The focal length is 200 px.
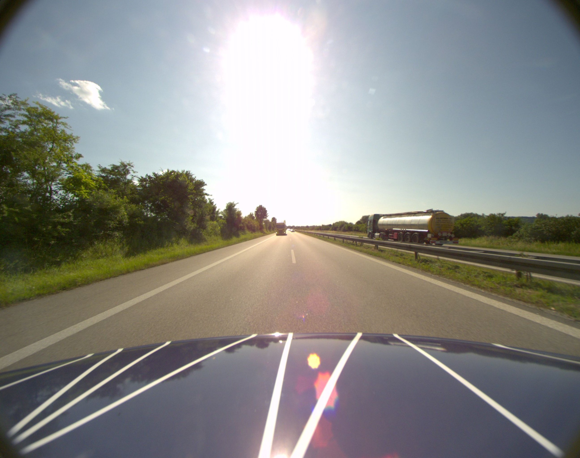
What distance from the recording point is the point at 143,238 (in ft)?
48.3

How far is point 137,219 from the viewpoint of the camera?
14.9 metres

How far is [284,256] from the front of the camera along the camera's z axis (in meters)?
12.2

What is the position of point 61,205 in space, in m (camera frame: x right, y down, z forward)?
(-11.44, -1.27, 10.13)

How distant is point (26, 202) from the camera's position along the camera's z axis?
865cm

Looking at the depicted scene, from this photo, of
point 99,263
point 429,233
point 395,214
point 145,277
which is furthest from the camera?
point 395,214

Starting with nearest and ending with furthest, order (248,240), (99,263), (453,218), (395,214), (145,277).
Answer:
1. (145,277)
2. (99,263)
3. (453,218)
4. (395,214)
5. (248,240)

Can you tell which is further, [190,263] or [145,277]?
[190,263]

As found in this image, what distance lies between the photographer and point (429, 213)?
61.9ft

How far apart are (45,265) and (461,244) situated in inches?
938

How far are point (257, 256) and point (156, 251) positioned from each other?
765cm

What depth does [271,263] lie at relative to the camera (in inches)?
394

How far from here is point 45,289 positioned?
5.78m

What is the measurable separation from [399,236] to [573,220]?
15762mm

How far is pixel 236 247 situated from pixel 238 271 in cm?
1111

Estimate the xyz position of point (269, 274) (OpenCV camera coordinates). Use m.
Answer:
(-0.82, 1.60, 7.53)

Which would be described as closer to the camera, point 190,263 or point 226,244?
point 190,263

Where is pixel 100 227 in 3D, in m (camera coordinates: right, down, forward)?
(-10.74, -0.20, 11.45)

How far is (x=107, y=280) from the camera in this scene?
23.2ft

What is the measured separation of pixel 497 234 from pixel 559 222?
24.6 feet

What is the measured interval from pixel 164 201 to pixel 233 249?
1337 cm

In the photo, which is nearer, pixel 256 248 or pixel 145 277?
pixel 145 277

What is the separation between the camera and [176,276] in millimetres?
7594
